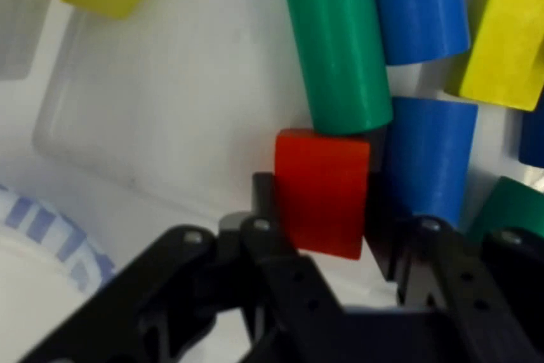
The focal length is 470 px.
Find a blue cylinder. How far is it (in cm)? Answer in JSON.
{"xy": [429, 156], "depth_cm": 16.6}
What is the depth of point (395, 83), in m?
0.186
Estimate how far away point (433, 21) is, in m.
0.155
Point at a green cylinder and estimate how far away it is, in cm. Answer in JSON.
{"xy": [340, 42], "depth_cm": 15.9}
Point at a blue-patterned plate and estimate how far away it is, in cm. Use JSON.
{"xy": [58, 240], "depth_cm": 16.4}
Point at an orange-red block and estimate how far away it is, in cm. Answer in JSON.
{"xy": [320, 196], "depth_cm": 16.2}
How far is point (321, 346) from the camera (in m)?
0.076
